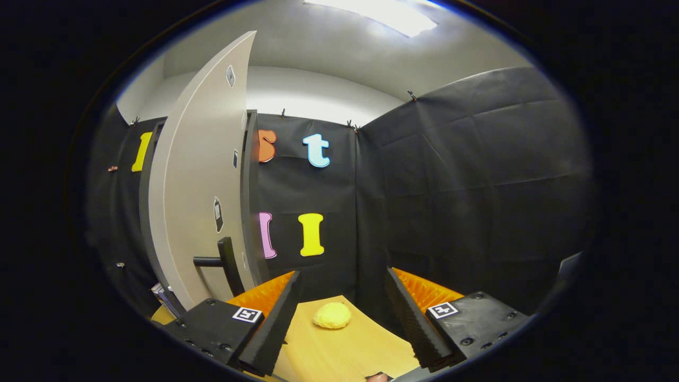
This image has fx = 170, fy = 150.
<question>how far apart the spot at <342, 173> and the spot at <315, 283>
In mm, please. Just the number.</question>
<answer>859</answer>
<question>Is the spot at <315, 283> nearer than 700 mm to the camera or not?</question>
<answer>Nope</answer>
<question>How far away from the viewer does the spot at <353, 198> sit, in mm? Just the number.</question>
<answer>1144</answer>
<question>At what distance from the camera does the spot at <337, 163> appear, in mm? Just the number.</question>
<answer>1108</answer>
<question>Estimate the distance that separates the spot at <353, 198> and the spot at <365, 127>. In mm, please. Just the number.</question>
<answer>562</answer>
